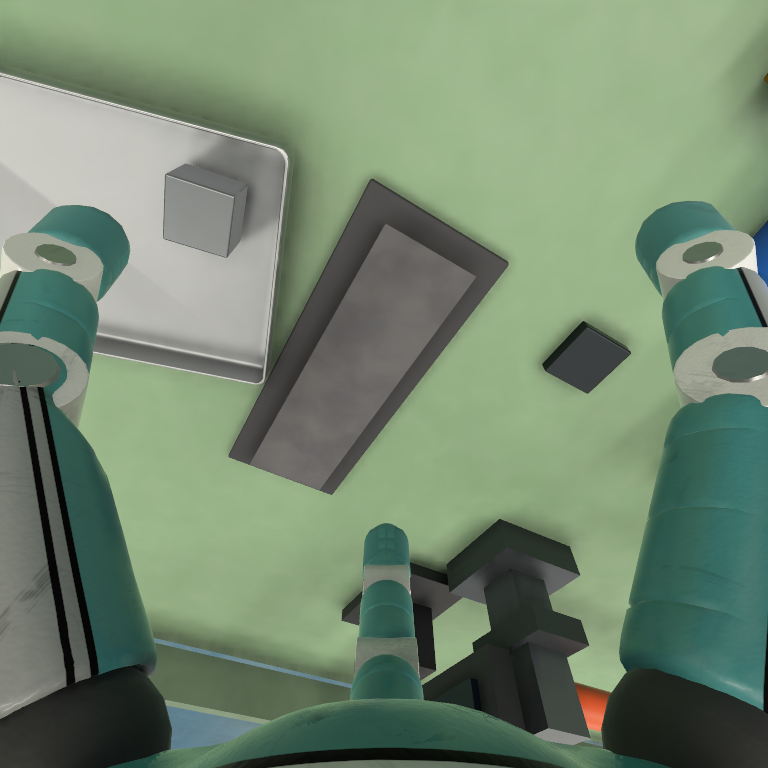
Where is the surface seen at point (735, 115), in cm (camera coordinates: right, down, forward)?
(26.1, -20.0, 33.1)

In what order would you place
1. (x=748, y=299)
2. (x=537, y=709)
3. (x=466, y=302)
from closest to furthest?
(x=748, y=299), (x=466, y=302), (x=537, y=709)

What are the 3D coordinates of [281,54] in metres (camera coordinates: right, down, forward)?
(-0.072, -0.230, 0.312)

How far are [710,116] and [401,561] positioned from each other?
39.2cm

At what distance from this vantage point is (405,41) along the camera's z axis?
0.307 meters

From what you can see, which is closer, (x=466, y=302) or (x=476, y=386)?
(x=466, y=302)

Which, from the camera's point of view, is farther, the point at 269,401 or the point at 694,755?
the point at 269,401

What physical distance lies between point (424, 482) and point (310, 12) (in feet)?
1.564

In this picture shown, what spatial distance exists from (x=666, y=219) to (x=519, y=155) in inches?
11.31

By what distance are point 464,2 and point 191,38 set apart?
0.187 m

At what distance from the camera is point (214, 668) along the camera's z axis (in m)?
0.823

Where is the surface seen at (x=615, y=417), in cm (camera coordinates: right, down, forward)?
(26.3, 3.8, 50.7)

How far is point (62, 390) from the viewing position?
0.219 feet

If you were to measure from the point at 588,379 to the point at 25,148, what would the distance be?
20.92 inches

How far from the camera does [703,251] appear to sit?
89mm

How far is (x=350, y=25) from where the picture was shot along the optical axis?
0.302m

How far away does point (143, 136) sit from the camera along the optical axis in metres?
0.340

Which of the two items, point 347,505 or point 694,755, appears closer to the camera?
point 694,755

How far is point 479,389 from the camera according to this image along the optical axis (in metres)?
0.484

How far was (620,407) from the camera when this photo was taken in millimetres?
498

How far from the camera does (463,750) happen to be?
0.028 meters

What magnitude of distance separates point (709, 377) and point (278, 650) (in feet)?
3.226

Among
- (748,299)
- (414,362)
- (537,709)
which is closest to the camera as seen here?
(748,299)
